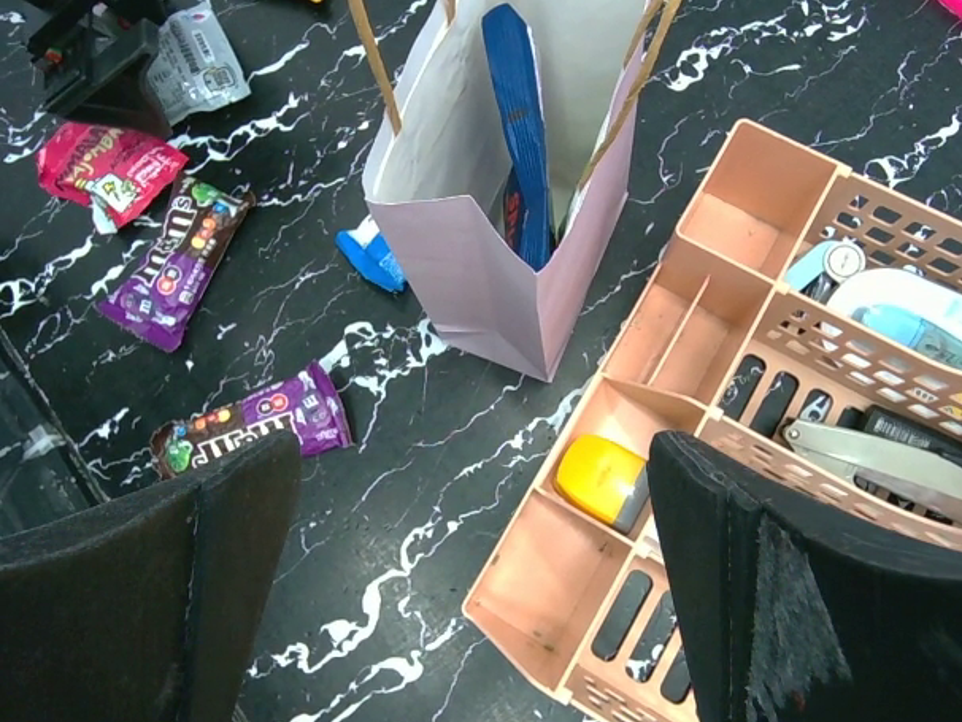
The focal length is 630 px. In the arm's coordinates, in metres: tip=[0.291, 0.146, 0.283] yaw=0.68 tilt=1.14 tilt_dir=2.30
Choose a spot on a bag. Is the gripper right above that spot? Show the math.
Bag: at (435, 170)
Spot straight below the gripper: (520, 500)
Offset right in the image ≈ -0.034 m
Offset up in the image ≈ 0.149 m
Image right, in the arm's axes = (cos(yaw), sin(yaw)) = (cos(0.68), sin(0.68)) = (0.778, 0.629)
Image up, in the arm's axes = (-sin(yaw), cos(yaw)) = (-0.629, 0.778)
Move = offset right · image right + offset up · image up = -0.034 · (0.778, 0.629) + 0.149 · (-0.629, 0.778) = (-0.120, 0.095) m
Target = tip + move = (0.291, 0.146) + (-0.120, 0.095) = (0.171, 0.241) m
Distance to move = √((-0.120)² + 0.095²) = 0.153 m
Lined up (within 0.02 m)? 0.153 ≥ 0.02, so no
